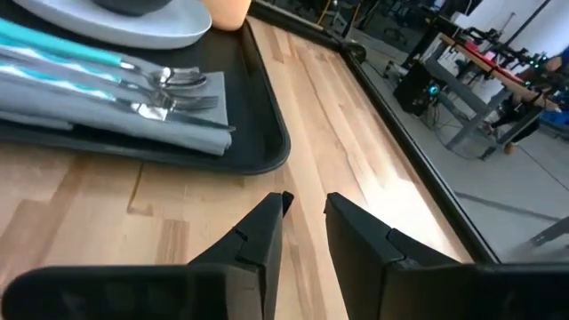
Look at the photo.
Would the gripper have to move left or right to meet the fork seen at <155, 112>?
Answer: left
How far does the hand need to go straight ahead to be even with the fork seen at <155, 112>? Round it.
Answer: 16 cm
